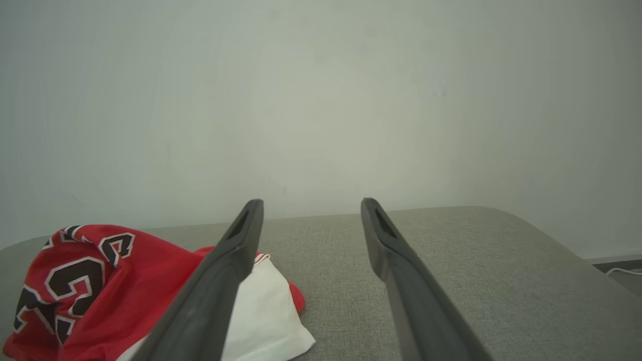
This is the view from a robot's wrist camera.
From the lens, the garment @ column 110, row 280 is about 7.7 in away.
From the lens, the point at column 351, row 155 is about 21.5 in away.
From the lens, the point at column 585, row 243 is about 23.3 in away.
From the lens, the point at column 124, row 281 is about 7.5 in away.
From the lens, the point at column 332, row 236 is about 14.7 in away.
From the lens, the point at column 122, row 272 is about 7.4 in away.
